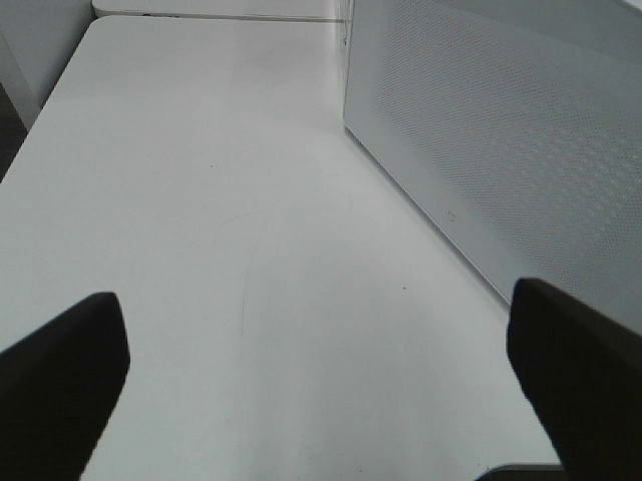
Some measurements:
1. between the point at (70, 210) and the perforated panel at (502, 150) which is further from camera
The point at (70, 210).
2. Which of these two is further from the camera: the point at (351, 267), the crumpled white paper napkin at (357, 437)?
Not in this picture.
